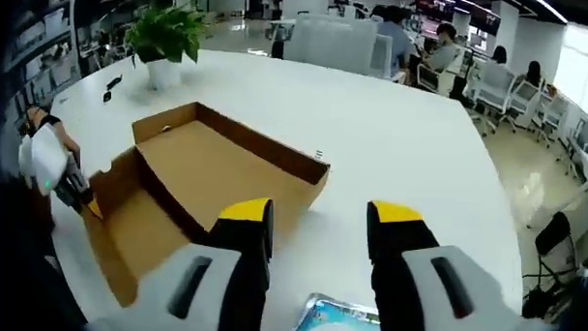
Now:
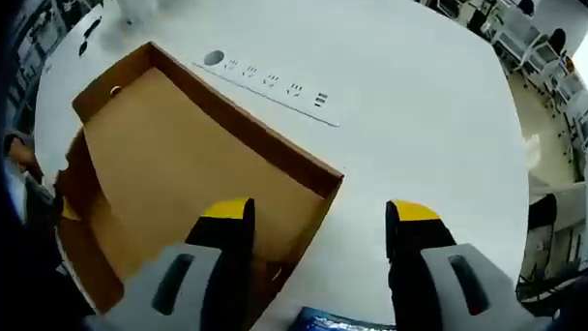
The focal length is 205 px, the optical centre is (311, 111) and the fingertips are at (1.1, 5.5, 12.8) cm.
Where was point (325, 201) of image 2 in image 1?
[315, 187]
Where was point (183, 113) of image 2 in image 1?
[228, 149]
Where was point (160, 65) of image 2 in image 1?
[203, 119]
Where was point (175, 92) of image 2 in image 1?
[218, 137]
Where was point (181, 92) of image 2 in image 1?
[223, 137]
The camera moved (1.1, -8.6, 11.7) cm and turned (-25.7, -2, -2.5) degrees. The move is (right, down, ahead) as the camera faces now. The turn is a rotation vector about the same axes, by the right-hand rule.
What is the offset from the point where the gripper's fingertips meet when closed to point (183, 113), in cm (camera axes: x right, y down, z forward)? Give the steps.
Match in image 1: (228, 149)
Lens distortion: large, but it has little effect on this depth
With the camera's turn undone = (228, 149) rotated by (25.7, 2, 2.5) degrees = (235, 52)
Parallax in y = 52 - 113 = -61 px
Pixels from centre = 52 - 111 = -59 px
Depth = (focal length × move down - pixels from centre × move ahead) / parallax = (205 × (-8.6) - (-59) × 11.7) / (-61) = (-1763 - (-690.3)) / (-61) = -1072.7 / (-61) = 17.6 cm
Right of the camera ≈ -12.8 cm
Down from the camera ≈ 0.3 cm
From the fingertips = (right, down, depth) - fingertips = (-12.8, 0.3, 17.6) - (1.1, 5.5, 12.8) = (-13.9, -5.2, 4.8) cm
If I closed now, would that point be between the fingertips? no
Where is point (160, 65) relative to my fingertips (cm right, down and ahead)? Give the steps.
Match in image 1: (203, 119)
Lens distortion: too large to triangulate
Depth ≈ 21.0 cm
Right of the camera ≈ -19.9 cm
Down from the camera ≈ -6.0 cm
From the fingertips = (right, down, depth) - fingertips = (-19.9, -6.0, 21.0) - (1.1, 5.5, 12.8) = (-21.0, -11.5, 8.2) cm
If I closed now, would that point be between the fingertips? no
